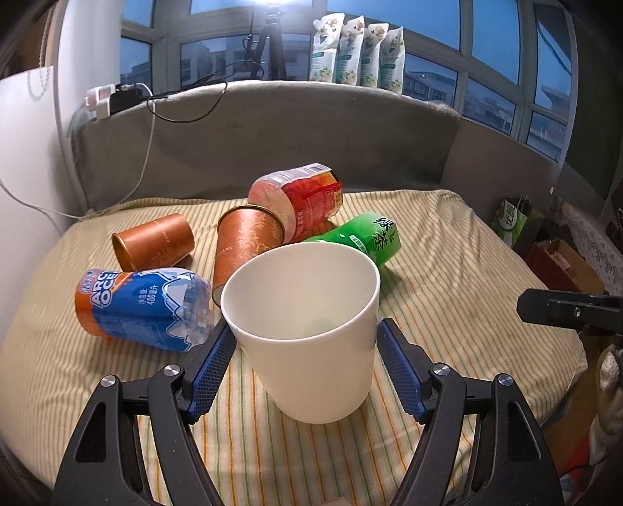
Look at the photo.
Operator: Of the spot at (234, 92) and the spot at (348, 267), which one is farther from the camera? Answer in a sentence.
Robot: The spot at (234, 92) is the more distant one.
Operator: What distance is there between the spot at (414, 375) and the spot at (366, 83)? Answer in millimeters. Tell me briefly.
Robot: Just about 653 millimetres.
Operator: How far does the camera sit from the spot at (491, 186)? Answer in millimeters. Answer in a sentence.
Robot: I'd estimate 508 millimetres.
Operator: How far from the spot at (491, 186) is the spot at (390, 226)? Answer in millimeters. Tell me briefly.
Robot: Looks like 546 millimetres.
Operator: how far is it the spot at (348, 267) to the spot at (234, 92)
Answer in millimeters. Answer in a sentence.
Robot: The distance is about 365 millimetres.
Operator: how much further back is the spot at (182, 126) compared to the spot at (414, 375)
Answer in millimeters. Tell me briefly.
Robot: Roughly 256 millimetres farther from the camera.
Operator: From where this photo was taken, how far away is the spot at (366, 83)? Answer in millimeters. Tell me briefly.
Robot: Roughly 482 millimetres.
